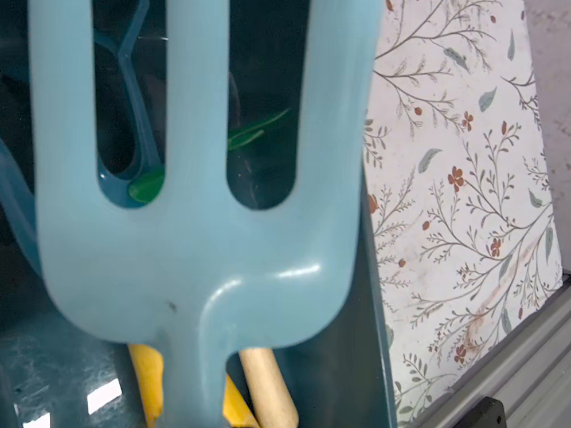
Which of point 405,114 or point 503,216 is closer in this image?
point 405,114

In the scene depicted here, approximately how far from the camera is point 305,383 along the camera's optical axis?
0.203 meters

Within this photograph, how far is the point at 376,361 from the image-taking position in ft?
0.569

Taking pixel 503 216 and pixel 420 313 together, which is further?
pixel 503 216

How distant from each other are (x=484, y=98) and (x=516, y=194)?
94mm

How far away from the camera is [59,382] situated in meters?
0.139

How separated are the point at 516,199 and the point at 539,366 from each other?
15.6 centimetres

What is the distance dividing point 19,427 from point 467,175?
1.133 ft

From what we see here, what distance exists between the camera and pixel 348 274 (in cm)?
7.8

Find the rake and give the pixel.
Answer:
[195,247]

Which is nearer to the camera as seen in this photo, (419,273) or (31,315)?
(31,315)

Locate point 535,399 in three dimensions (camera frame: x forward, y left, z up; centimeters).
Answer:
(41.8, -22.8, -16.6)

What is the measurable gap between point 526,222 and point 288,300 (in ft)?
1.327

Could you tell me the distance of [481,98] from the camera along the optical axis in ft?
1.184

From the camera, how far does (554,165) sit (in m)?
0.484

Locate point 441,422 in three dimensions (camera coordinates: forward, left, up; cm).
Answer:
(32.2, -11.4, -15.1)

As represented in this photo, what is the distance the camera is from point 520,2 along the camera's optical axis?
15.51 inches

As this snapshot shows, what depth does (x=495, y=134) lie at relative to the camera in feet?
1.238
